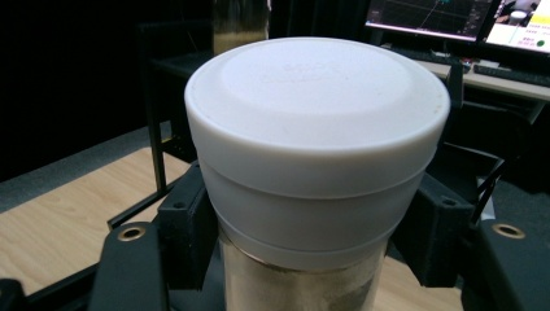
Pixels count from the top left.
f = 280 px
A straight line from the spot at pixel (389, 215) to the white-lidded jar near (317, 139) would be 3 centimeters long.
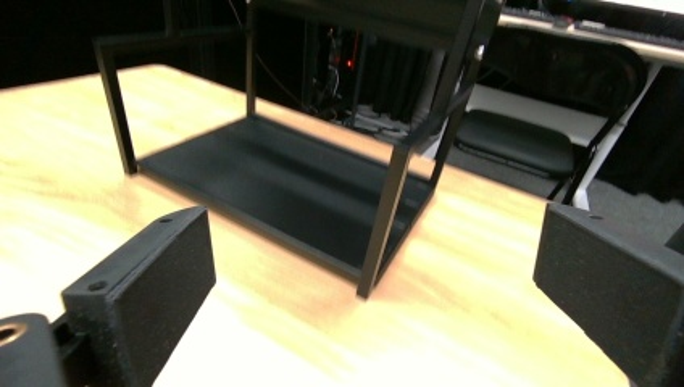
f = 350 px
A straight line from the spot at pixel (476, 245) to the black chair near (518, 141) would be 89 centimeters long.
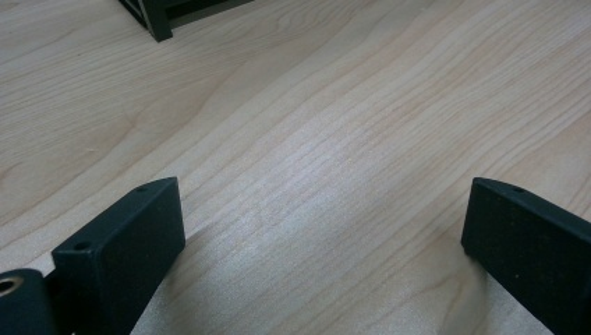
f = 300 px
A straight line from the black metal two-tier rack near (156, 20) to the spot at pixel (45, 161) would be 10 centimeters long.
